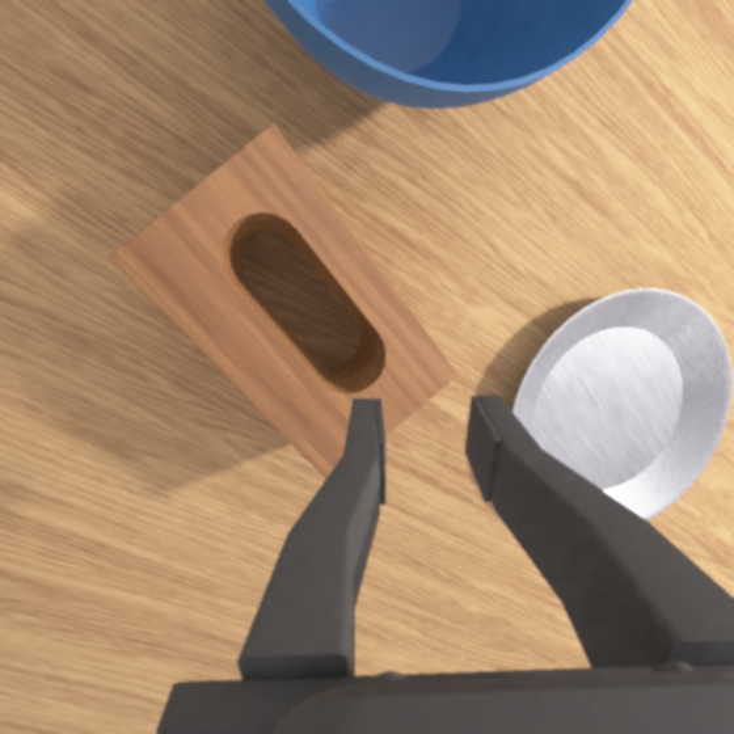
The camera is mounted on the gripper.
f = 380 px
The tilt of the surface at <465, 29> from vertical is 41°.
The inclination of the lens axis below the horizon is 73°.
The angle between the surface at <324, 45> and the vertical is 6°.
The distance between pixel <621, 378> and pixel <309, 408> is 10 in.
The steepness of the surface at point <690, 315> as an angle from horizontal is 30°.
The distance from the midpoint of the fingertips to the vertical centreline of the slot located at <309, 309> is 2 in.
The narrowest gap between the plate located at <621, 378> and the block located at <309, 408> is 3 in.
